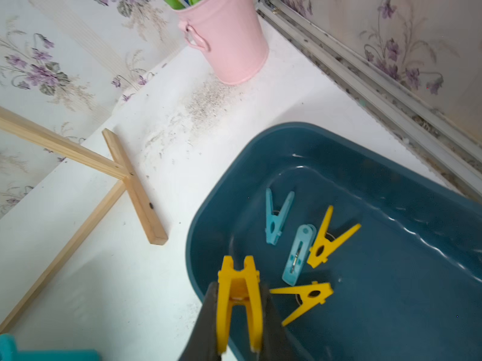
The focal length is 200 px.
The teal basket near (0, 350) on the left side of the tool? Yes.
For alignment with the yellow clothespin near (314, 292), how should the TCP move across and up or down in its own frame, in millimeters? Right 66 millimeters / down 78 millimeters.
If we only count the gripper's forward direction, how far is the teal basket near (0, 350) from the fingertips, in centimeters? About 3.5 centimeters.
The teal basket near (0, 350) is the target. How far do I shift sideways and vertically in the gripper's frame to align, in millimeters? Left 215 millimeters / down 122 millimeters.
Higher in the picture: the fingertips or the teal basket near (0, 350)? The fingertips.
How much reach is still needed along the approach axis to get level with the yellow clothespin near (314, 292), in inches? About 2.3 inches.
